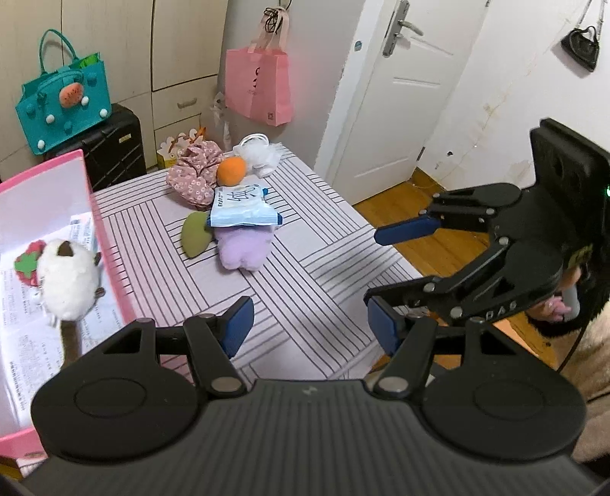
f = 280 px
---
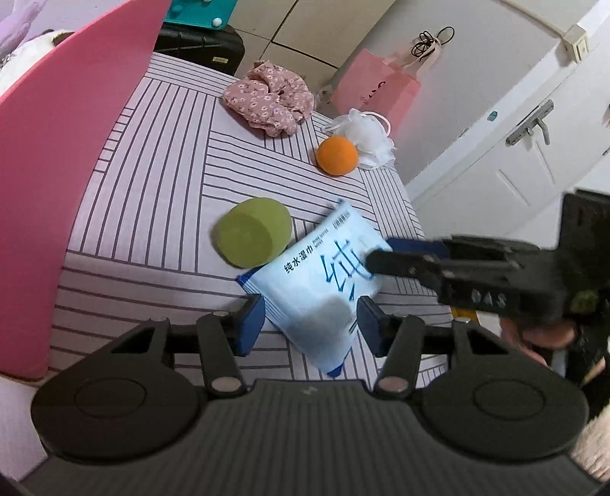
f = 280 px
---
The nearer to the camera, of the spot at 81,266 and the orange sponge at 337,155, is the spot at 81,266.
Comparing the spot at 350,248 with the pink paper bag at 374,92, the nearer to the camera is the spot at 350,248.
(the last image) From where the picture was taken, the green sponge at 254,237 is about 16.0 centimeters away.
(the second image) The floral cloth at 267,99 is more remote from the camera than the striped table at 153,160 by 6.2 centimeters.
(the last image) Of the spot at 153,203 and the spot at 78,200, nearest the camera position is the spot at 78,200.
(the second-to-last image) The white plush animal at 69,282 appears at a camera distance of 19.8 centimeters.
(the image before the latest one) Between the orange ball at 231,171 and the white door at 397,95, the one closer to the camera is the orange ball.
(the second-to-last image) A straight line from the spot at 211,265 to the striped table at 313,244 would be 13.9 centimeters long.
